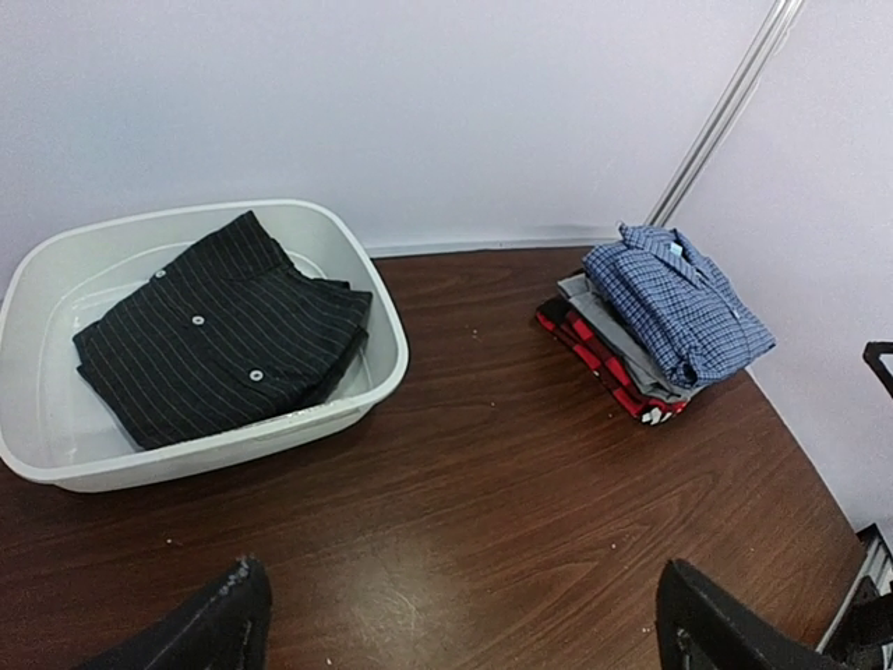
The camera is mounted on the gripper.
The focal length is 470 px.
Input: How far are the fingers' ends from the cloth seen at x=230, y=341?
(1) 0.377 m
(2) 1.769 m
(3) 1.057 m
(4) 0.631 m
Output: 1
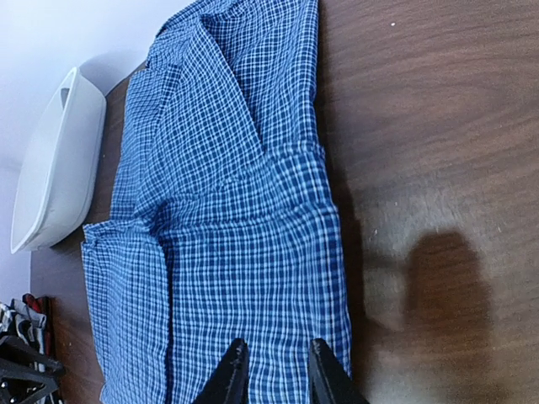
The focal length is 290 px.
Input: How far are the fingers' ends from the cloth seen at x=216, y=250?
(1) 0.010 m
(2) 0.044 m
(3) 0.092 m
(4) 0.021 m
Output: 3
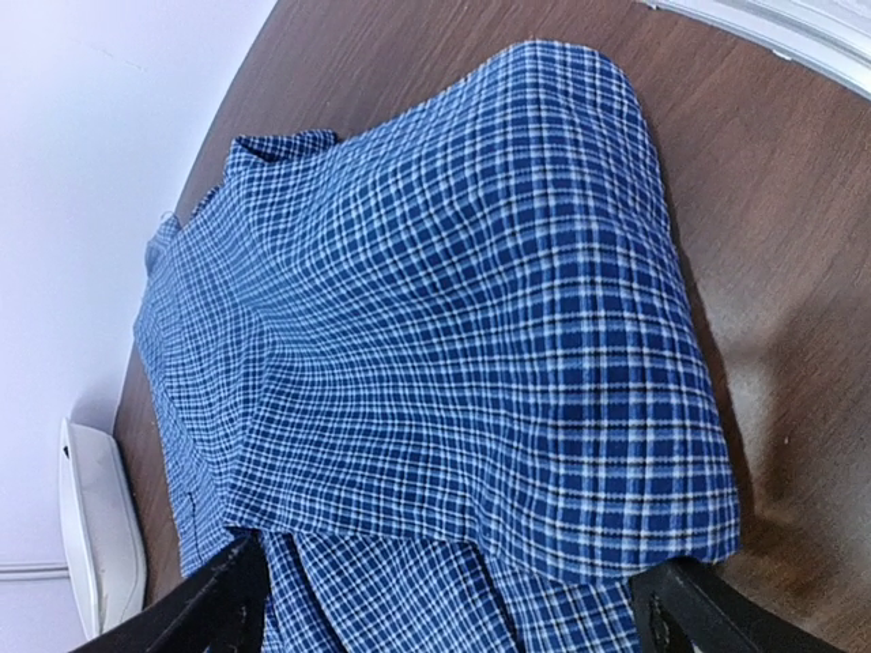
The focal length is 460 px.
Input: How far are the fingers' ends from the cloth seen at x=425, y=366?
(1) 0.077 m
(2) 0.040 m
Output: 1
